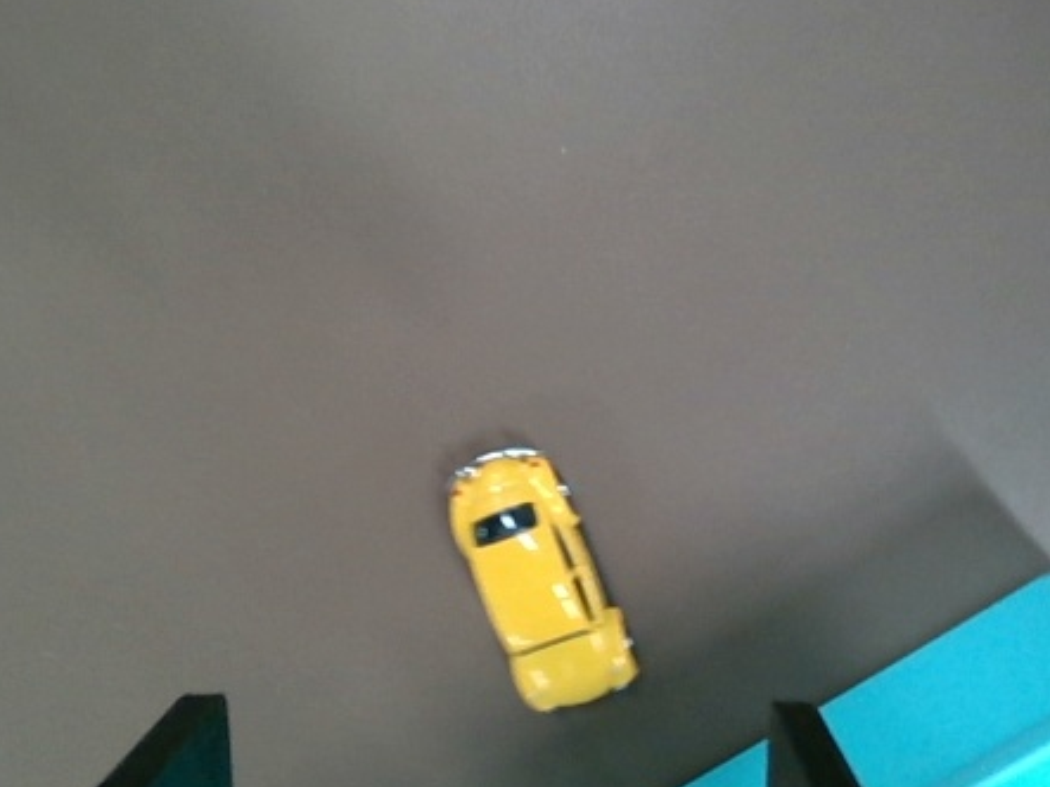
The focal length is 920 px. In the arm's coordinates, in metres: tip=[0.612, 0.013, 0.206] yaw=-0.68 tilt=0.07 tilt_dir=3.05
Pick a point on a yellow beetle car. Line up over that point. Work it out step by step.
Yellow beetle car: at (517, 527)
Spot straight below the gripper: (567, 454)
Offset right in the picture ≈ -0.018 m
Offset up in the picture ≈ -0.022 m
Picture right, in the arm's axes = (cos(yaw), sin(yaw)) = (cos(-0.68), sin(-0.68)) = (0.778, -0.629)
Picture up, in the arm's axes = (-sin(yaw), cos(yaw)) = (0.629, 0.778)
Move = offset right × picture right + offset up × picture up = -0.018 × (0.778, -0.629) + (-0.022) × (0.629, 0.778) = (-0.028, -0.006) m
Target = tip + move = (0.612, 0.013) + (-0.028, -0.006) = (0.584, 0.007) m
Distance to move = √((-0.028)² + (-0.006)²) = 0.029 m
Lined up to begin with (within 0.02 m)? 0.029 ≥ 0.02, so no
